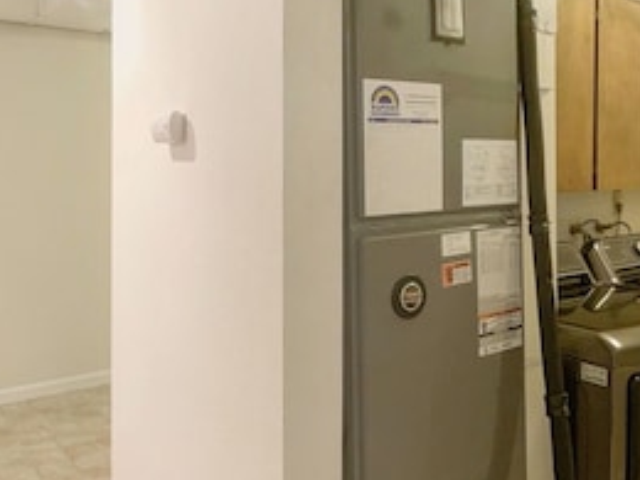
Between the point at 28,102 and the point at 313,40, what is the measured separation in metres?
3.66

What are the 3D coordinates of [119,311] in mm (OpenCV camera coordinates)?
(-609, 212, 2067)

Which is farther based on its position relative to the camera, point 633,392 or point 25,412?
point 25,412

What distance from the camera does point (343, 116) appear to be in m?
1.37

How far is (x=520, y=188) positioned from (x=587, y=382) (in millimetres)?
593

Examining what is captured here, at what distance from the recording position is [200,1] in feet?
4.92

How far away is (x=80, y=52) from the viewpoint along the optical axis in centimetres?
446

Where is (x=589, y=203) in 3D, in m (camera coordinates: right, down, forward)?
(1.26, -0.18, 2.98)

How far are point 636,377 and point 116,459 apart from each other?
1.57m

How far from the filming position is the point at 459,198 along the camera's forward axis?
5.26 feet

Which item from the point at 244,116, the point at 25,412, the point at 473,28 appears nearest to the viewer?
the point at 244,116

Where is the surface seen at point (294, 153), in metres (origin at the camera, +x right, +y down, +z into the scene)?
(-0.04, -0.16, 1.22)

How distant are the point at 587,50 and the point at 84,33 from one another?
11.2 ft

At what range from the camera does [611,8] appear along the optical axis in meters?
2.50

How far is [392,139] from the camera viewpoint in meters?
1.47

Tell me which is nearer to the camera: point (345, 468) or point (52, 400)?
point (345, 468)

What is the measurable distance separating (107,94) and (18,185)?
0.84 m

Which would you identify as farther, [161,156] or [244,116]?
[161,156]

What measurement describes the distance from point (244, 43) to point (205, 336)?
660 mm

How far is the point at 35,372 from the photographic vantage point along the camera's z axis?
4.54m

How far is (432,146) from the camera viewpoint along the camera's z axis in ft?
5.05

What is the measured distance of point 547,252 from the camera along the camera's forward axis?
172cm

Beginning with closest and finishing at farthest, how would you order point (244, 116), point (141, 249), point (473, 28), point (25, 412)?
point (244, 116) → point (473, 28) → point (141, 249) → point (25, 412)
